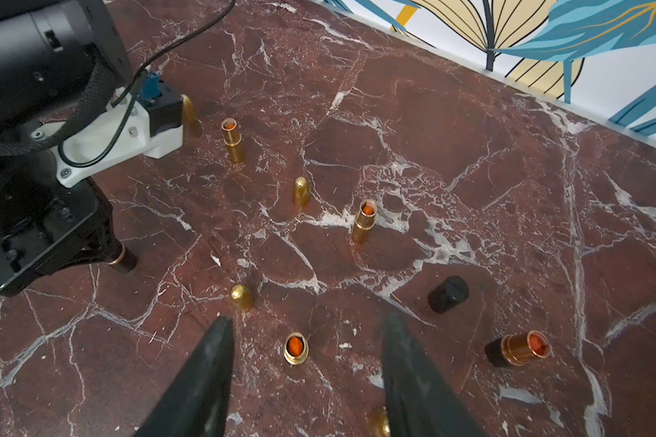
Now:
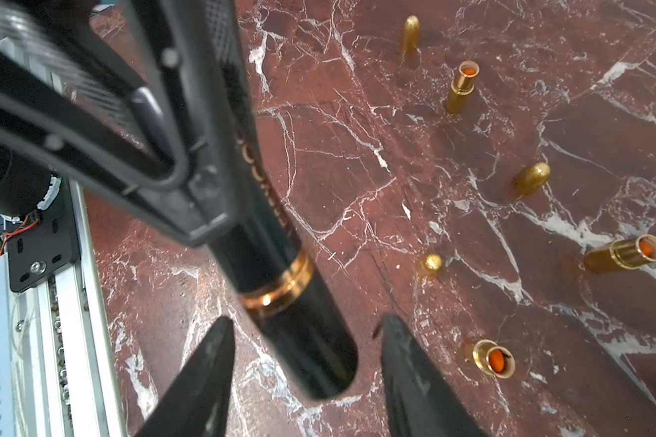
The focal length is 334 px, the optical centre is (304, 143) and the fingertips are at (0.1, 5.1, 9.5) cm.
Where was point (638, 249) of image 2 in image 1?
[363, 213]
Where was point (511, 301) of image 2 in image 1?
[313, 295]
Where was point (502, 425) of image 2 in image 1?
[330, 404]
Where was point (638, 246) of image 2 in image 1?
[362, 210]
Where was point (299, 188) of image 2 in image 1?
[105, 286]
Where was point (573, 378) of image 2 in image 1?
[367, 331]
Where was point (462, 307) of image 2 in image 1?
[279, 321]
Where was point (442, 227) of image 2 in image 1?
[248, 260]
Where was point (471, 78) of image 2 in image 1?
[233, 130]
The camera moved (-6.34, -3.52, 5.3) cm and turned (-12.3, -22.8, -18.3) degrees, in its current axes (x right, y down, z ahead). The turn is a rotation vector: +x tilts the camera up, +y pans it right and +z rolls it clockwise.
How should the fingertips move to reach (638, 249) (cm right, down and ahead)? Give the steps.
Match in image 1: (363, 213)
Lens distortion: small
With the camera's turn undone = (363, 213) rotated by (12.3, 22.8, 18.3) degrees = (495, 185)
Disparity in x = 495 − 638 = -143 px
Pixels from centre = 495 − 304 = 191 px
Depth = (focal length × move right − pixels from centre × move ahead) / disparity = (334 × (-6.34) − 191 × 5.3) / (-143) = (-2117.56 − 1012.3) / (-143) = -3129.86 / (-143) = 21.9 cm
Right of the camera ≈ 22.0 cm
Down from the camera ≈ 6.6 cm
Offset = (right, down, depth) − fingertips = (22.0, 6.6, 21.9) − (0.1, 5.1, 9.5) = (21.9, 1.5, 12.4) cm
Would the fingertips close on that exact spot? no
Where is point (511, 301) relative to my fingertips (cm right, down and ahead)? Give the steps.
Match in image 1: (313, 295)
Lens distortion: small
With the camera's turn undone = (313, 295) rotated by (12.3, 22.8, 18.3) degrees = (408, 239)
Disparity in x = 408 − 511 = -103 px
Pixels from centre = 408 − 304 = 104 px
Depth = (focal length × move right − pixels from centre × move ahead) / disparity = (334 × (-6.34) − 104 × 5.3) / (-103) = (-2117.56 − 551.2) / (-103) = -2668.76 / (-103) = 25.9 cm
Right of the camera ≈ 16.1 cm
Down from the camera ≈ 11.5 cm
Offset = (right, down, depth) − fingertips = (16.1, 11.5, 25.9) − (0.1, 5.1, 9.5) = (16.0, 6.4, 16.4) cm
Would the fingertips close on that exact spot? no
